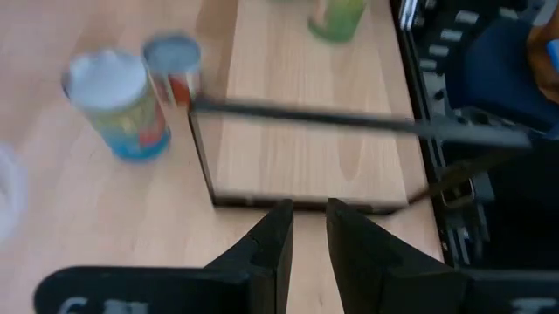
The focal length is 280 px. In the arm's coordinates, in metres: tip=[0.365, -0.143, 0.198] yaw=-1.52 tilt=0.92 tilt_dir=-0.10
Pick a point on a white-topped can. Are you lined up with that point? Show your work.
White-topped can: pixel (107, 88)
Where the gripper would land if lowered straight down: (253, 284)
Offset right in the picture ≈ -0.144 m
Offset up in the picture ≈ 0.137 m
Picture right, in the arm's axes = (cos(yaw), sin(yaw)) = (cos(-1.52), sin(-1.52)) = (0.051, -0.999)
Picture up, in the arm's axes = (-sin(yaw), cos(yaw)) = (0.999, 0.051)
Move = offset right × picture right + offset up × picture up = -0.144 × (0.051, -0.999) + 0.137 × (0.999, 0.051) = (0.130, 0.151) m
Goal = tip + move = (0.365, -0.143) + (0.130, 0.151) = (0.495, 0.008) m
Distance to move = √(0.130² + 0.151²) = 0.199 m
Lined up (within 0.02 m)? 0.199 ≥ 0.02, so no
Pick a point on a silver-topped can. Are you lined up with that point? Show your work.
Silver-topped can: pixel (171, 51)
Where the gripper would land if lowered straight down: (253, 284)
Offset right in the picture ≈ -0.115 m
Offset up in the picture ≈ 0.236 m
Picture right, in the arm's axes = (cos(yaw), sin(yaw)) = (cos(-1.52), sin(-1.52)) = (0.051, -0.999)
Picture up, in the arm's axes = (-sin(yaw), cos(yaw)) = (0.999, 0.051)
Move = offset right × picture right + offset up × picture up = -0.115 × (0.051, -0.999) + 0.236 × (0.999, 0.051) = (0.230, 0.127) m
Goal = tip + move = (0.365, -0.143) + (0.230, 0.127) = (0.595, -0.016) m
Distance to move = √(0.230² + 0.127²) = 0.263 m
Lined up (within 0.02 m)? 0.263 ≥ 0.02, so no
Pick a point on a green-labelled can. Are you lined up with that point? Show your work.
Green-labelled can: pixel (334, 17)
Where the gripper would land if lowered straight down: (253, 284)
Offset right in the picture ≈ 0.073 m
Offset up in the picture ≈ 0.292 m
Picture right, in the arm's axes = (cos(yaw), sin(yaw)) = (cos(-1.52), sin(-1.52)) = (0.051, -0.999)
Picture up, in the arm's axes = (-sin(yaw), cos(yaw)) = (0.999, 0.051)
Move = offset right × picture right + offset up × picture up = 0.073 × (0.051, -0.999) + 0.292 × (0.999, 0.051) = (0.295, -0.058) m
Goal = tip + move = (0.365, -0.143) + (0.295, -0.058) = (0.660, -0.201) m
Distance to move = √(0.295² + (-0.058)²) = 0.301 m
Lined up (within 0.02 m)? 0.301 ≥ 0.02, so no
